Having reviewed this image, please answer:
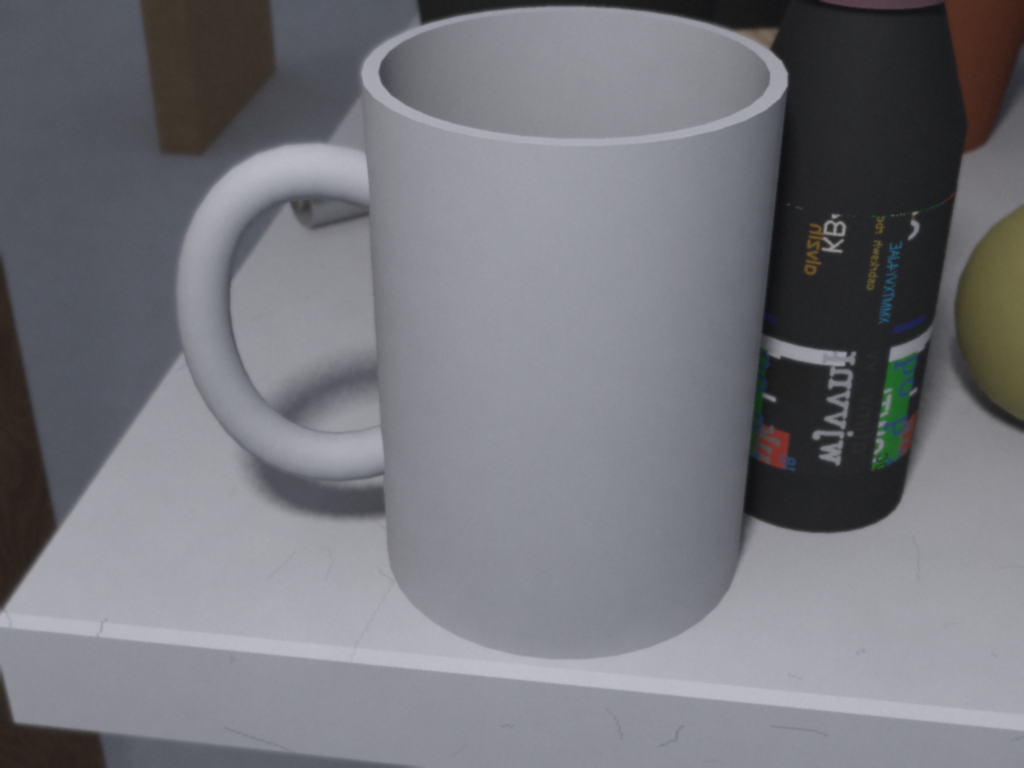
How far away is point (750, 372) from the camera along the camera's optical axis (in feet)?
0.849

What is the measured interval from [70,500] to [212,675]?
5.017 feet

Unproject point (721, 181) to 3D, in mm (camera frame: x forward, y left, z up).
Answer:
(226, -33, 32)

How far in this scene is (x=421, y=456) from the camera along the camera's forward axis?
0.258 m

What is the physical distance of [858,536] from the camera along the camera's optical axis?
0.986 ft

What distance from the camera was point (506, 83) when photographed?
0.280m

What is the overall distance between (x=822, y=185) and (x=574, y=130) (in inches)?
2.11

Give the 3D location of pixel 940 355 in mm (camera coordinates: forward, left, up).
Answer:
(367, -111, 7)

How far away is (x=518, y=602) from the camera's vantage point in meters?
0.262

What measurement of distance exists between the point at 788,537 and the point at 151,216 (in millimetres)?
2271

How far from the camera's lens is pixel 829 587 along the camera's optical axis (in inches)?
11.26

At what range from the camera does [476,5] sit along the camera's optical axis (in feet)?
1.104

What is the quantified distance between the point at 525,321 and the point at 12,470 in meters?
0.752

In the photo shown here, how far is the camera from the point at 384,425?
10.68 inches

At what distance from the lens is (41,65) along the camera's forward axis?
313.3cm

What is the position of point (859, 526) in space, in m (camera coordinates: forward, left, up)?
(0.302, -0.074, -0.030)

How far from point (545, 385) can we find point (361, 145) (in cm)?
27.5

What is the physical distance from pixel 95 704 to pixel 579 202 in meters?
0.149
